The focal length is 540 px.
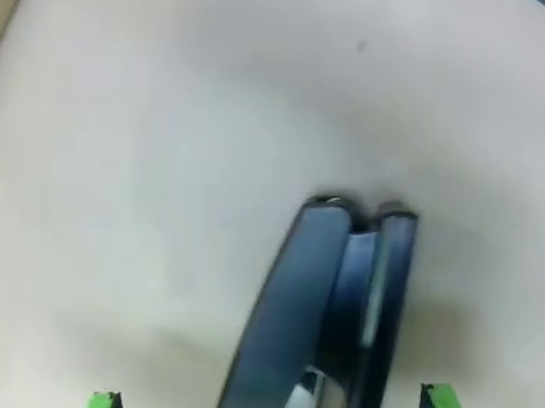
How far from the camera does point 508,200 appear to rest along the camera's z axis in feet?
0.55

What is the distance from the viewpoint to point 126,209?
0.18 metres

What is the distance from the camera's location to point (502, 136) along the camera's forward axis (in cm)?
16.7

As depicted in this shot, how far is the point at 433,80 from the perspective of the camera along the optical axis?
167 mm

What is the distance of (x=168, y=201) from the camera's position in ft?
0.58

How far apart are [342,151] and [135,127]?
0.228 ft

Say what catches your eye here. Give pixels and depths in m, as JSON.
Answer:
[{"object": "black stapler", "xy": [311, 373], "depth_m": 0.153}]

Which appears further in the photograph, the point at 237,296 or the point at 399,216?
the point at 237,296

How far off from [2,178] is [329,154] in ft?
0.39

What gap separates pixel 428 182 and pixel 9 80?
15.2 centimetres

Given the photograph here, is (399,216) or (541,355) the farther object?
(541,355)

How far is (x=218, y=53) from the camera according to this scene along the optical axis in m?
0.17

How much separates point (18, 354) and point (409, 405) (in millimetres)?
151

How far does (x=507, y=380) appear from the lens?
0.17m

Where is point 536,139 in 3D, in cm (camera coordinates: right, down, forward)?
(8.9, -2.3, 16.6)

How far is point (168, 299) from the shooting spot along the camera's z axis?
7.10 inches

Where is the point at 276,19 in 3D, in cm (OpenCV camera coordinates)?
(0.2, -6.1, 16.9)
